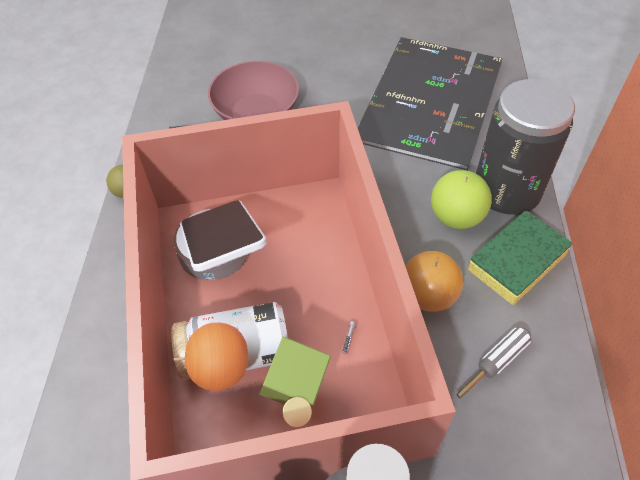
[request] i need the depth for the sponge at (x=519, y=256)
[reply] Approximately 696 mm.
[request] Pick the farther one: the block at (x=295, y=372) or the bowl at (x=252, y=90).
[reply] The bowl.
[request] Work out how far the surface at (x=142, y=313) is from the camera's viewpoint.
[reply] Approximately 562 mm.
